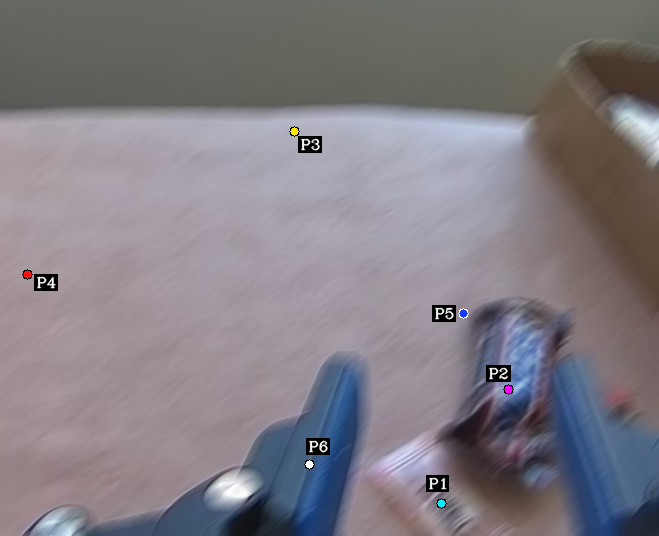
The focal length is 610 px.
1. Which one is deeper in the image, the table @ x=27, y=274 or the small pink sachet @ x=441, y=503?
the table
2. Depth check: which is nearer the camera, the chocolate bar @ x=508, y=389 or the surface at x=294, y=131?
the chocolate bar @ x=508, y=389
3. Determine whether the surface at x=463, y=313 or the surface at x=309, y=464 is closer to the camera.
the surface at x=309, y=464
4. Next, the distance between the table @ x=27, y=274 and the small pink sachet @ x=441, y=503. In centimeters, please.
18.0 cm
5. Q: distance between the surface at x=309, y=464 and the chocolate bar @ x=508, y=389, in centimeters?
13.5 cm
